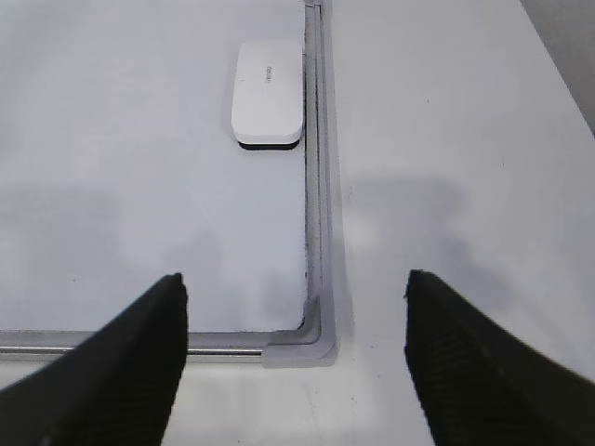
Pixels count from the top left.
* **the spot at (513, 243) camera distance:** 36cm
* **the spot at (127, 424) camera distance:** 8cm
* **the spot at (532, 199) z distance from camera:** 38cm
